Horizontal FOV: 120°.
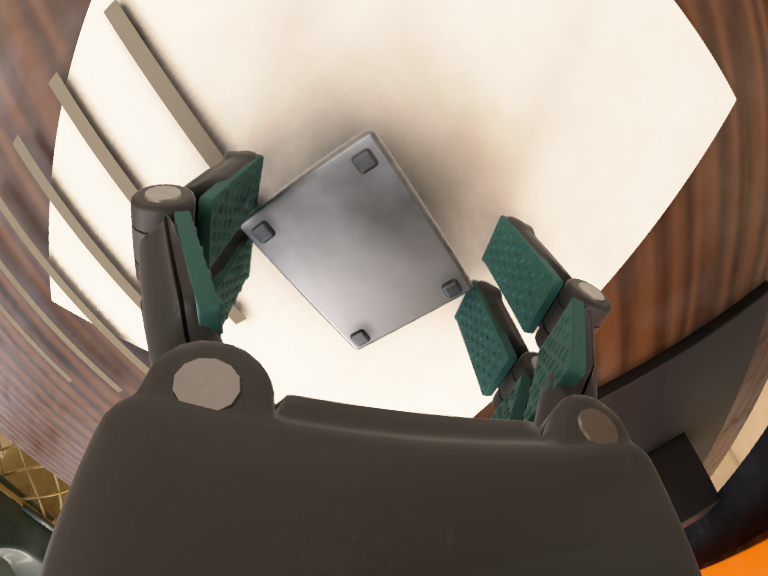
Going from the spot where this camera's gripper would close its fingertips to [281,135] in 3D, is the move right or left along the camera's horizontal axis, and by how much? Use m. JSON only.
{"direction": "left", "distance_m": 0.036}

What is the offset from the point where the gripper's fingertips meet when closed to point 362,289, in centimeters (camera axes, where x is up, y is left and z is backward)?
(-1.2, 0.4, -1.0)

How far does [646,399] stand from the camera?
0.797 ft

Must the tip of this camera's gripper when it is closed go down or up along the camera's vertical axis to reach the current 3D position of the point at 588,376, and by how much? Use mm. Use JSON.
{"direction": "down", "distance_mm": 29}

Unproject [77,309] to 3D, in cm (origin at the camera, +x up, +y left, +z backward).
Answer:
(-1.4, 19.4, -17.4)

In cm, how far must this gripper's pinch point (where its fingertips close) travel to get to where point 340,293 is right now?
2.1

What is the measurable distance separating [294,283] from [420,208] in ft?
0.179

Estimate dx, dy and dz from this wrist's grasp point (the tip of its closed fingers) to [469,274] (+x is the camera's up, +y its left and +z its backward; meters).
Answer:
(-0.005, -0.046, -0.046)

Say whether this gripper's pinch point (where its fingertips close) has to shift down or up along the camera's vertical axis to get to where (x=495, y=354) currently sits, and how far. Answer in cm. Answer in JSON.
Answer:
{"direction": "down", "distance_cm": 3.4}

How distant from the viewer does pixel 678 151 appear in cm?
13.7

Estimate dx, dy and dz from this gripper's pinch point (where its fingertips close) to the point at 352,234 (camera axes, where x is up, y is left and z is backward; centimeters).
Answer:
(0.7, 0.6, 0.3)

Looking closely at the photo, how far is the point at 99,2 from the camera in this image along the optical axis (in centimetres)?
8.7

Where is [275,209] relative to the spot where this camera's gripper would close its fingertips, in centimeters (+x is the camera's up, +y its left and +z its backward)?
(1.6, 3.2, 1.0)

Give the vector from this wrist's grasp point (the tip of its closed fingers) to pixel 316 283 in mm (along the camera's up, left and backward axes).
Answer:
(-9, 21, -8)

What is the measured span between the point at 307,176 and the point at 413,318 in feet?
0.231

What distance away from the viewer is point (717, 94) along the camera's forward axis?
11.7cm

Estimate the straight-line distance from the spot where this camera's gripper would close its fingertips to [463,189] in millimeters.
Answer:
54

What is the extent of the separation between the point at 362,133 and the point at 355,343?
0.084 m

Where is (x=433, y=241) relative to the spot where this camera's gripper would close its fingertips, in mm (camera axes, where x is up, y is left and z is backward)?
(5, -22, 0)

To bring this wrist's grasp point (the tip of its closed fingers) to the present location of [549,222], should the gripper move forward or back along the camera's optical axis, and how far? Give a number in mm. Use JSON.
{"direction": "forward", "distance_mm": 31}
